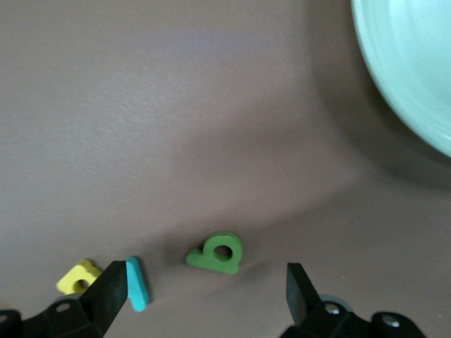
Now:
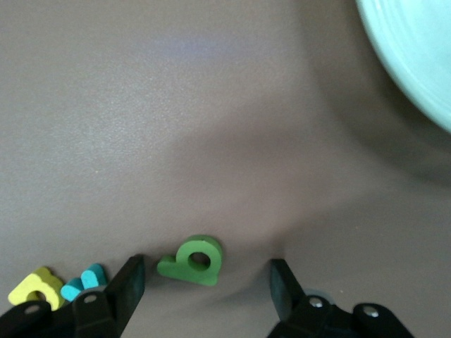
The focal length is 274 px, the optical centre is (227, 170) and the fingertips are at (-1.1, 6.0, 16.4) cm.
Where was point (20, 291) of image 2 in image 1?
[67, 280]
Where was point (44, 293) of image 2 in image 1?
[88, 281]
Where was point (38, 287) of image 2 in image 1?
[82, 276]
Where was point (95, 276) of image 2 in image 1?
[132, 267]
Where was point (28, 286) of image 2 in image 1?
[74, 276]
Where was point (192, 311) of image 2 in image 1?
[217, 296]
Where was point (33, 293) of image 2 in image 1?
[77, 281]
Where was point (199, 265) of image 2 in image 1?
[223, 256]
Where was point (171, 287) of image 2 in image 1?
[199, 275]
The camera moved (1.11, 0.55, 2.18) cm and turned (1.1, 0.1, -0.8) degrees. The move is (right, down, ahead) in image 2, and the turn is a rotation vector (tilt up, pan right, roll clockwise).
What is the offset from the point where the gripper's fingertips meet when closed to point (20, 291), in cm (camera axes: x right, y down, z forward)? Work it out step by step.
In image 1: (67, 280)
Lens distortion: small
Without the rotation = (67, 280) rotated by (-1.1, -0.1, 0.8) degrees = (64, 284)
Parallax in x = 64 - 20 = 44 px
Pixels from centre = 64 - 227 = -163 px
Depth = (focal length · move right - pixels from centre · move ahead) / parallax = (274 · 1.11 - (-163) · 2.18) / 44 = (304.14 - (-355.34)) / 44 = 659.48 / 44 = 15.0 cm
Right of the camera ≈ -11.5 cm
Down from the camera ≈ 6.8 cm
From the fingertips = (right, down, depth) - fingertips = (-11.5, 6.8, 15.0) - (-1.1, 6.0, 16.4) = (-10.4, 0.8, -1.4) cm
Is that point where the fingertips would close? no
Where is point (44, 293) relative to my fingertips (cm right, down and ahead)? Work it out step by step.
In image 1: (88, 281)
Lens distortion: small
Without the rotation = (88, 281) rotated by (-1.1, -0.1, 0.8) degrees = (85, 285)
Parallax in x = 85 - 44 = 41 px
Pixels from centre = 85 - 227 = -142 px
Depth = (focal length · move right - pixels from centre · move ahead) / parallax = (274 · 1.11 - (-142) · 2.18) / 41 = (304.14 - (-309.56)) / 41 = 613.7 / 41 = 15.0 cm
Right of the camera ≈ -10.1 cm
Down from the camera ≈ 6.9 cm
From the fingertips = (right, down, depth) - fingertips = (-10.1, 6.9, 15.0) - (-1.1, 6.0, 16.4) = (-9.0, 0.9, -1.4) cm
Is that point where the fingertips would close? no
